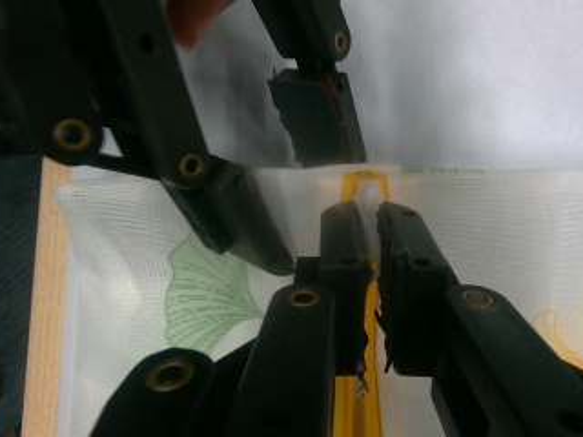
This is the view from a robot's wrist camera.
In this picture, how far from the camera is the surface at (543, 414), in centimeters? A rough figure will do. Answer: 4 cm
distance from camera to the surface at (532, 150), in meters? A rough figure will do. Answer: 0.15 m
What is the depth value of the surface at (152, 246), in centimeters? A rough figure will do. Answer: 14 cm
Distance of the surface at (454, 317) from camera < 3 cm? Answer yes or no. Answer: no
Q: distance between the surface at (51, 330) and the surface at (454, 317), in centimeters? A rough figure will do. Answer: 15 cm
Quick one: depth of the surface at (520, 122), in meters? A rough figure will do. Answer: 0.16 m
